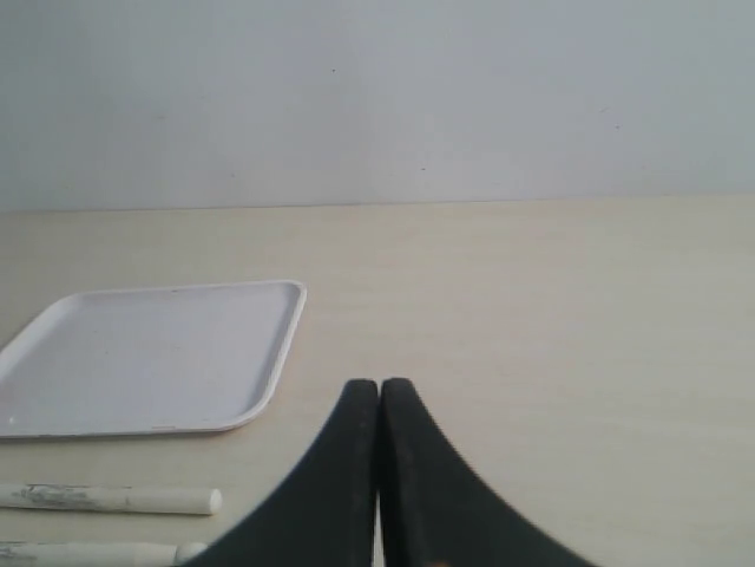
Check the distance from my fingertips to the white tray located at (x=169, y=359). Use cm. Around 39.9 centimeters, I'd say.
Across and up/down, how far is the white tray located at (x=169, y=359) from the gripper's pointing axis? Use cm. Move the gripper 16.7 centimeters to the left and 16.9 centimeters down.
